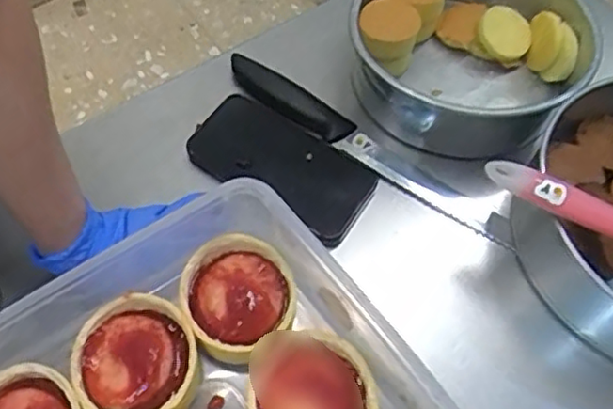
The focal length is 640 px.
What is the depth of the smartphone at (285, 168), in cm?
52.0
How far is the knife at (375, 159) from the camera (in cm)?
53.2
